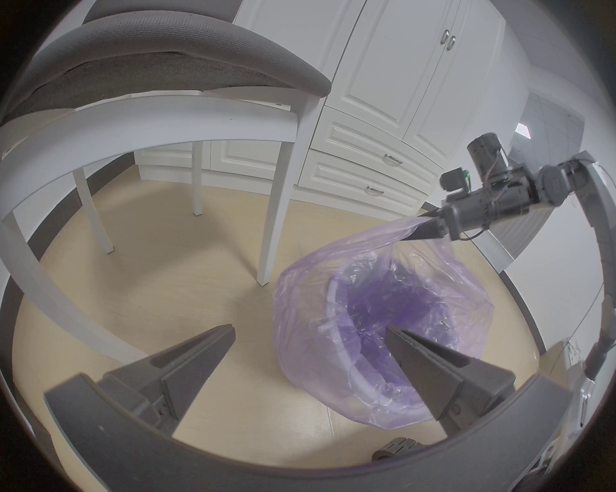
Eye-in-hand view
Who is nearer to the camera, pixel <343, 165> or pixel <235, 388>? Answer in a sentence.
That would be pixel <235, 388>.
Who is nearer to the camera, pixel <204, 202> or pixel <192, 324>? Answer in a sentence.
That would be pixel <192, 324>.
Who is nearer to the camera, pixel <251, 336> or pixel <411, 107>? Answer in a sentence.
That would be pixel <251, 336>.
